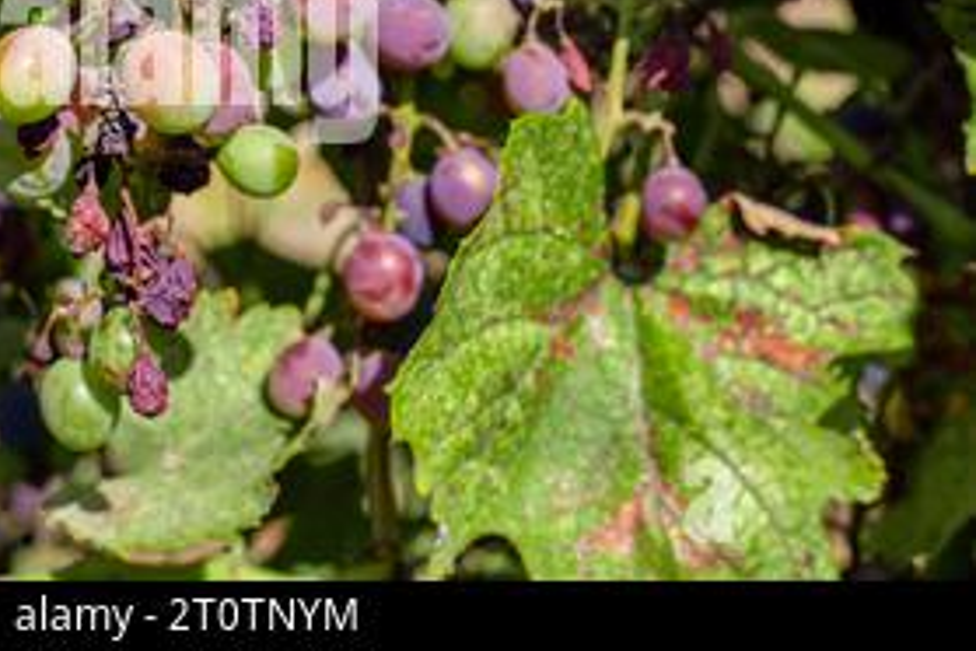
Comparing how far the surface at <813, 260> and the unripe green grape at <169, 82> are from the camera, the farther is the surface at <813, 260>.
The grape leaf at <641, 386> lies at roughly 0.640 meters from the camera.
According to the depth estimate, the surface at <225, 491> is 0.657 meters from the camera.
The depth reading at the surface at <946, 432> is 0.672 meters.
